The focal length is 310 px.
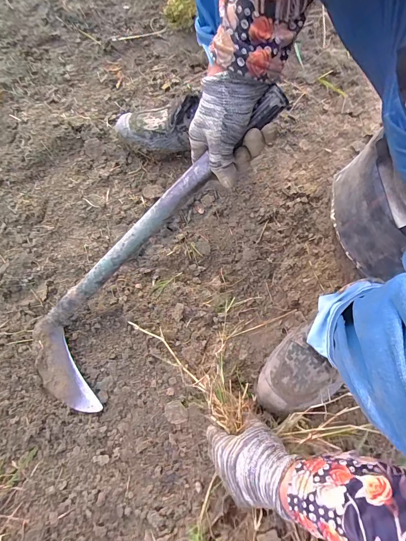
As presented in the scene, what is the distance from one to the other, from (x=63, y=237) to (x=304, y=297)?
1.362 feet

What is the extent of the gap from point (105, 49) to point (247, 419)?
2.462 feet

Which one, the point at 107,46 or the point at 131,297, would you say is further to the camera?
the point at 107,46

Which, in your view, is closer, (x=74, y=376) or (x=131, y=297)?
(x=74, y=376)

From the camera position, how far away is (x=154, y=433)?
447 mm

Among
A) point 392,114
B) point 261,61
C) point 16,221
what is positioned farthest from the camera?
point 16,221

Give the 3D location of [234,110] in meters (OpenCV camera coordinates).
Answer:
(0.030, -0.149, 0.287)

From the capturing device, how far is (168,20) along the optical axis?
2.190 ft

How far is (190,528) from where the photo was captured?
1.334 ft

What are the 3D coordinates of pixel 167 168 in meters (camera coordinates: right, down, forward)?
(-0.064, -0.187, 0.567)

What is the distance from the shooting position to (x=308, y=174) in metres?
0.58

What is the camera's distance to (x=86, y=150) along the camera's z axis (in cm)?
56.8

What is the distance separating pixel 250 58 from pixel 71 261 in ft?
1.29

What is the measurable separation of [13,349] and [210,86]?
0.45 metres

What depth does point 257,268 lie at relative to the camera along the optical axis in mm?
519

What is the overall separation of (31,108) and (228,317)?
54.8 centimetres

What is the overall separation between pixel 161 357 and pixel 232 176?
296mm

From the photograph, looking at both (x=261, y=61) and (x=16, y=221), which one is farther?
(x=16, y=221)

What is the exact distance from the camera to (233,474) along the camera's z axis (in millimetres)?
331

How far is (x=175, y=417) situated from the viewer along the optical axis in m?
0.45

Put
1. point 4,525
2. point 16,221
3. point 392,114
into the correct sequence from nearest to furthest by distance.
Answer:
point 392,114 < point 4,525 < point 16,221

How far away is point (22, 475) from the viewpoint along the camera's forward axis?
430mm

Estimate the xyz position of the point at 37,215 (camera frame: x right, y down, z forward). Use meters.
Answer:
(-0.277, -0.093, 0.517)
